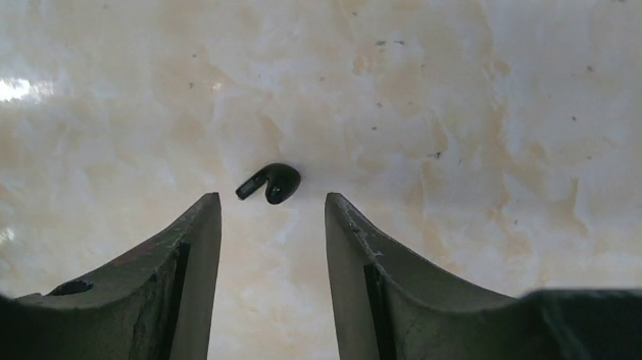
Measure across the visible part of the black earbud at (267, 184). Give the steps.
True size ≈ 1.7 cm
Edges: (258, 171), (281, 202)
Apparent size = √((281 − 258)² + (202 − 171)²) = 39 px
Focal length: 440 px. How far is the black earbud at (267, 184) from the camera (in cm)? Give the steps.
Distance = focal length × true size / apparent size = 440 × 1.7 / 39 = 19.2 cm
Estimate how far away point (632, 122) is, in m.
0.167
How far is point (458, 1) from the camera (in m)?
0.162
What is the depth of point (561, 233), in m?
0.187
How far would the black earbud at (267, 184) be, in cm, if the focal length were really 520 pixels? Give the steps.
Distance = focal length × true size / apparent size = 520 × 1.7 / 39 = 22.7 cm
